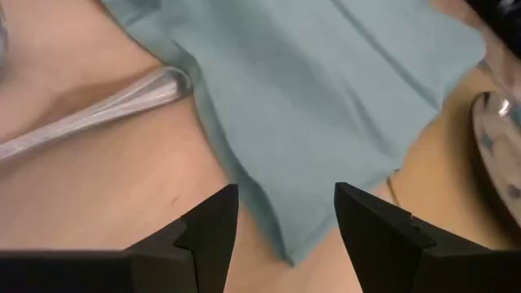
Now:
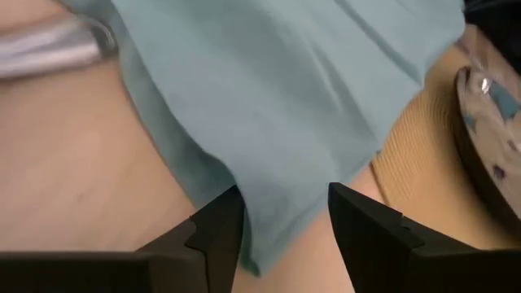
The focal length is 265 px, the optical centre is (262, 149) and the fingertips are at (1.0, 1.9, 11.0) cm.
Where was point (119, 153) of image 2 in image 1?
[196, 168]
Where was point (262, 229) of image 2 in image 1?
[293, 231]
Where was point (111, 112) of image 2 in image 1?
[189, 137]
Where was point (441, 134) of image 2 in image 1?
[457, 155]
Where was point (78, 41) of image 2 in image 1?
[165, 86]
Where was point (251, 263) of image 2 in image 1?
[286, 256]
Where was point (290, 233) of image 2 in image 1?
[320, 232]
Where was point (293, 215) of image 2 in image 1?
[320, 218]
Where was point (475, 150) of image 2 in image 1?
[486, 168]
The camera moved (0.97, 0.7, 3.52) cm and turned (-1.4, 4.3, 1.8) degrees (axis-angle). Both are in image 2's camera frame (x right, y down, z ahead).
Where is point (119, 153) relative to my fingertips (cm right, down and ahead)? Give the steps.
Match in image 1: (196, 168)
Lens distortion: small
With the camera's turn undone = (196, 168) rotated by (1.4, -4.3, -1.8) degrees = (175, 164)
Disparity in x = 175 − 119 = 56 px
Pixels from centre = 175 − 262 = -87 px
Depth = (focal length × move right − pixels from centre × move ahead) / disparity = (265 × 0.97 − (-87) × 3.52) / 56 = (257.05 − (-306.24)) / 56 = 563.29 / 56 = 10.1 cm
Right of the camera = (x − centre x) × depth / focal length = (119 − 262) × 10.1 / 265 = -5.5 cm
Down from the camera = (y − centre y) × depth / focal length = (153 − 149) × 10.1 / 265 = 0.2 cm
From the fingertips = (right, down, depth) − fingertips = (-5.5, 0.2, 10.1) − (1.0, 1.9, 11.0) = (-6.5, -1.7, -0.9) cm
Between the fingers? no
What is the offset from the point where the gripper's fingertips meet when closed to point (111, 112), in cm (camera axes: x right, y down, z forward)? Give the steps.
Match in image 1: (189, 137)
Lens distortion: small
With the camera's turn undone = (189, 137) rotated by (1.4, -4.3, -1.8) degrees = (167, 133)
Disparity in x = 167 − 111 = 56 px
Pixels from centre = 167 − 262 = -95 px
Depth = (focal length × move right − pixels from centre × move ahead) / disparity = (265 × 0.97 − (-95) × 3.52) / 56 = (257.05 − (-334.4)) / 56 = 591.45 / 56 = 10.6 cm
Right of the camera = (x − centre x) × depth / focal length = (111 − 262) × 10.6 / 265 = -6.0 cm
Down from the camera = (y − centre y) × depth / focal length = (112 − 149) × 10.6 / 265 = -1.5 cm
From the fingertips = (right, down, depth) − fingertips = (-6.0, -1.5, 10.6) − (1.0, 1.9, 11.0) = (-7.0, -3.4, -0.4) cm
Between the fingers? no
